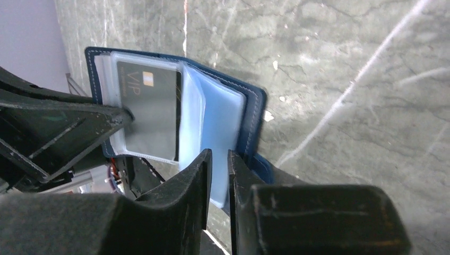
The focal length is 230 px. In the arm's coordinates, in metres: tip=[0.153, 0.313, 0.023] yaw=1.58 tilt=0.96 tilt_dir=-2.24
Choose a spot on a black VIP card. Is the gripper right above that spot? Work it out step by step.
Black VIP card: pixel (149, 83)
Going straight down, the gripper lands at: (237, 148)
Gap right in the picture ≈ -0.072 m
Gap up in the picture ≈ 0.040 m
Picture right, in the arm's axes = (cos(yaw), sin(yaw)) = (cos(1.58), sin(1.58)) = (-0.009, 1.000)
Picture up, in the arm's axes = (-sin(yaw), cos(yaw)) = (-1.000, -0.009)
Move = gap right * picture right + gap up * picture up = -0.072 * (-0.009, 1.000) + 0.040 * (-1.000, -0.009) = (-0.039, -0.072) m
New position = tip + move = (0.153, 0.313) + (-0.039, -0.072) = (0.114, 0.241) m
Distance to move = sqrt((-0.039)^2 + (-0.072)^2) = 0.082 m
Lined up (within 0.02 m)? 0.082 >= 0.02, so no
